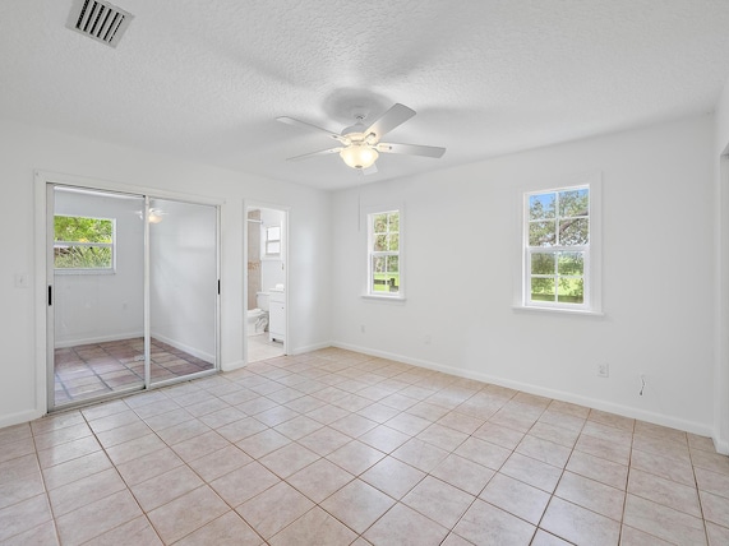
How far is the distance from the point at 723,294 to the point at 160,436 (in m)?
4.33

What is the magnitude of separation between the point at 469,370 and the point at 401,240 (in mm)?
1865

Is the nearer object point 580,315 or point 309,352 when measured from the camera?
point 580,315

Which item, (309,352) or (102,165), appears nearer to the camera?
(102,165)

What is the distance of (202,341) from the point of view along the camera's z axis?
14.6ft

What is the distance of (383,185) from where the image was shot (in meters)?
5.05

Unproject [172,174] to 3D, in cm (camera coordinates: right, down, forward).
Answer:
(-215, -111, 400)

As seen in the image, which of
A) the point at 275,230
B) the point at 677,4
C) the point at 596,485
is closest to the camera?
the point at 677,4

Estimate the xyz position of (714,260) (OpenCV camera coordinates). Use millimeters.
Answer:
(2700, -94, 2731)

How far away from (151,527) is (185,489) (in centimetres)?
31

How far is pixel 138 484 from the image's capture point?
2205mm

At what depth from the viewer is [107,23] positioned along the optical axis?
181 cm

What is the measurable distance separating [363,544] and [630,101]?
3.34 m

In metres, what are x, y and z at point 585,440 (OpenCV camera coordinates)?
(1.70, 1.29, 2.72)

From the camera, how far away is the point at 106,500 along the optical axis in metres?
2.05

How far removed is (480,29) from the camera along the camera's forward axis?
183 centimetres

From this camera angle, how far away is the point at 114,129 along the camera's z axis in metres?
3.18

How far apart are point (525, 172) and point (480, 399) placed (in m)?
2.38

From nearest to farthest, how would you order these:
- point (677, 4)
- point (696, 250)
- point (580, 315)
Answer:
point (677, 4), point (696, 250), point (580, 315)

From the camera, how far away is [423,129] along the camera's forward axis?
10.3 ft

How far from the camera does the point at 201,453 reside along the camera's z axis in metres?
2.56

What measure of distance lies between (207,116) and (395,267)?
2991mm

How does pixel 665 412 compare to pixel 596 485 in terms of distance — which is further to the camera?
pixel 665 412
